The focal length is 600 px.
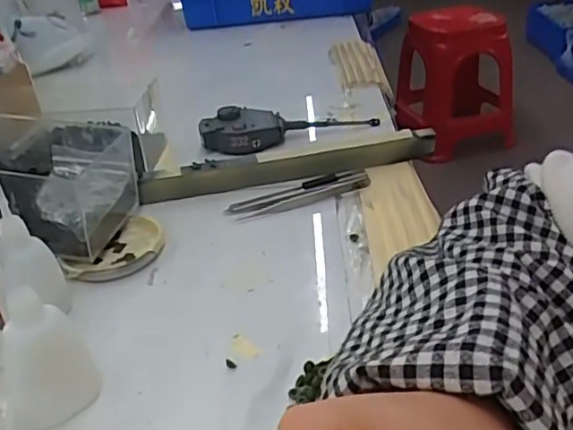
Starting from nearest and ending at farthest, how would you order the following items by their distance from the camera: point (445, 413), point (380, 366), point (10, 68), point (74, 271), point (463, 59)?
point (445, 413) → point (380, 366) → point (74, 271) → point (10, 68) → point (463, 59)

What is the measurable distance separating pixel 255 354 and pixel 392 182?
0.226 meters

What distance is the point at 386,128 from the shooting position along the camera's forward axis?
0.656m

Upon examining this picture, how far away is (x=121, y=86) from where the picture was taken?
3.268 feet

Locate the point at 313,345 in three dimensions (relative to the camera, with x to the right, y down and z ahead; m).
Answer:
(0.017, 0.082, 0.373)

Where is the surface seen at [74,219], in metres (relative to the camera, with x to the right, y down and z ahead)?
(-0.160, 0.004, 0.454)

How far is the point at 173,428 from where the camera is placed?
32.5 cm

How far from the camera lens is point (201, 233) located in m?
0.491

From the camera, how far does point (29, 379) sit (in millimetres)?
324

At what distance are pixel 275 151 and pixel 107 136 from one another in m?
0.188

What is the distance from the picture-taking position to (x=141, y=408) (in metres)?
0.338

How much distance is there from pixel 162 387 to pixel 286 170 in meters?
0.255

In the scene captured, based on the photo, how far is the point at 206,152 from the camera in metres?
0.624

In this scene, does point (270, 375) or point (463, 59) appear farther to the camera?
point (463, 59)

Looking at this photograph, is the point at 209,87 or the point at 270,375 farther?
the point at 209,87

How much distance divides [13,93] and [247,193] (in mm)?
305

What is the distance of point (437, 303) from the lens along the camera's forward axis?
25.7 centimetres

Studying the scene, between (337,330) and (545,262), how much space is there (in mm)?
137

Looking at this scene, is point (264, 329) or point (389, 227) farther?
point (389, 227)

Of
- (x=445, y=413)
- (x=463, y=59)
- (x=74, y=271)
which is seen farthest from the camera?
(x=463, y=59)

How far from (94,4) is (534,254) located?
3.967 feet

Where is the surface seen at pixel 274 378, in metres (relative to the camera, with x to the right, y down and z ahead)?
(-0.007, 0.096, 0.352)

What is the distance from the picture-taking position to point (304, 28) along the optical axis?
3.554 feet
